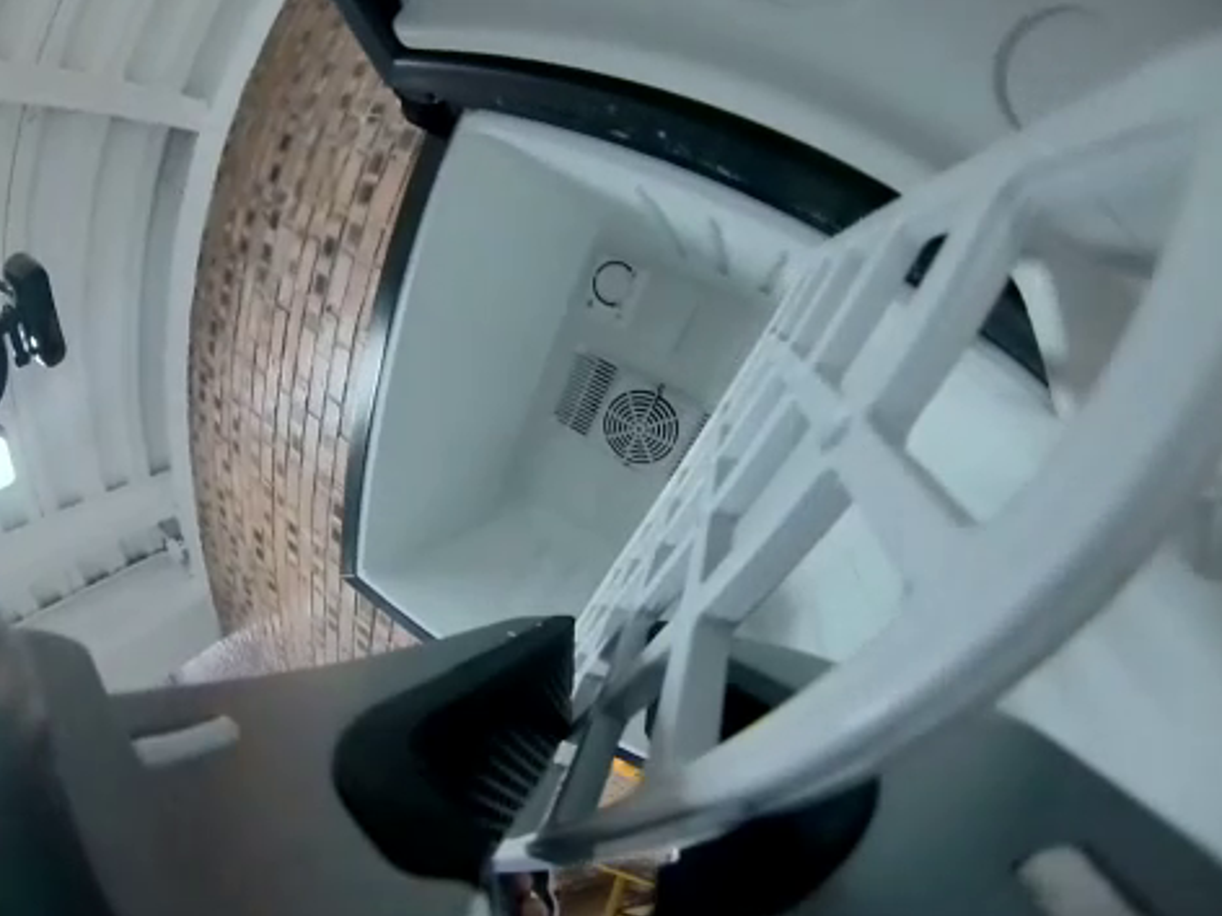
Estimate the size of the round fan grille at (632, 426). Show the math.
Real span ≈ 8.1 cm
Opposite edges: (604, 426), (679, 426)
Span in the image = 679 - 604 = 75 px
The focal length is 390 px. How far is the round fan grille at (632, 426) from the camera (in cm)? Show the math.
Depth = focal length * real span / span in the image = 390 * 8.1 / 75 = 42.1 cm
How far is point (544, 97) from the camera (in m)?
0.124
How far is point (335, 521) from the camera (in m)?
0.816
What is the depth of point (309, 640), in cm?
103.9
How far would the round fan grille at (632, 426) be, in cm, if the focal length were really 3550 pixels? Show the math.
Depth = focal length * real span / span in the image = 3550 * 8.1 / 75 = 383.4 cm
